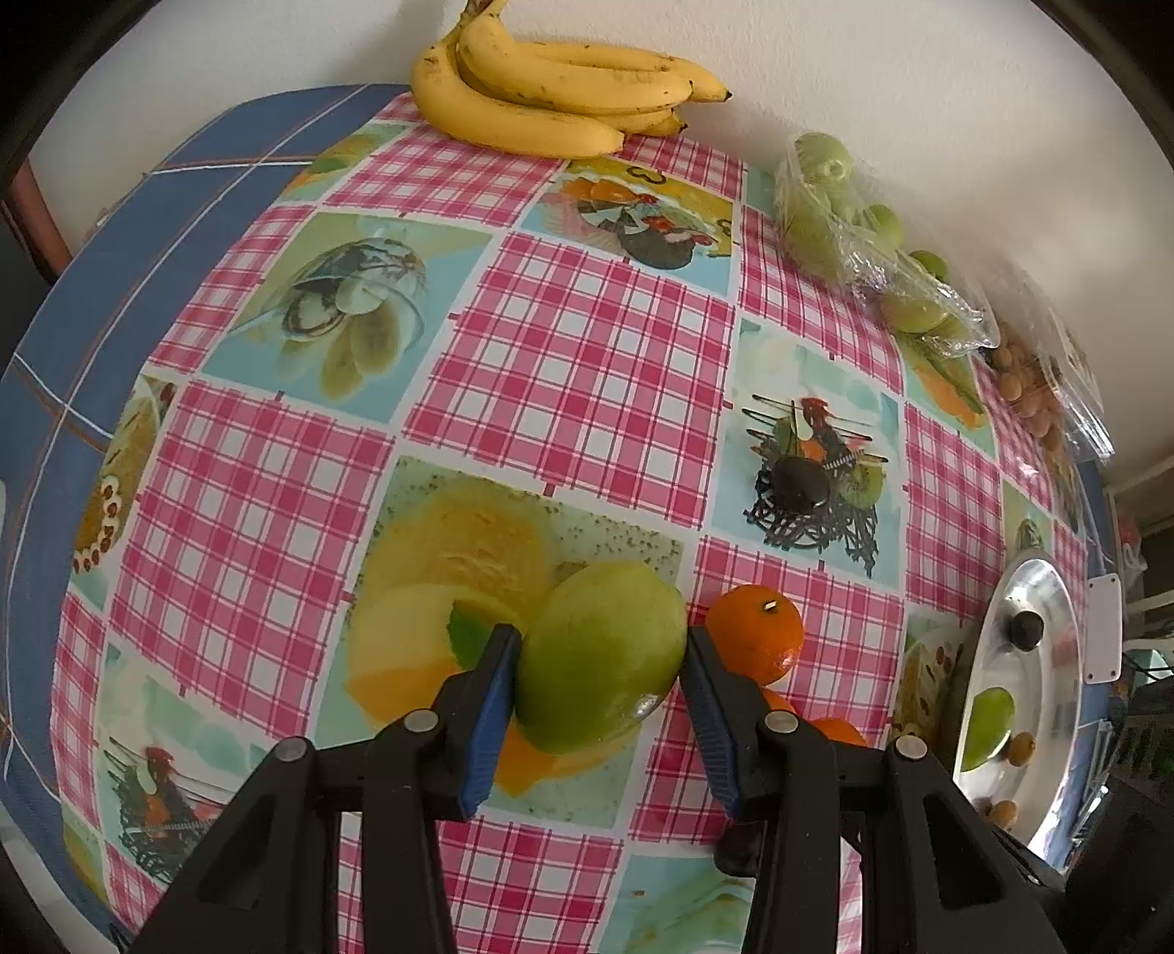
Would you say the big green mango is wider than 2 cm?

Yes.

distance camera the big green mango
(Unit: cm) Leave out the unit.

9.5

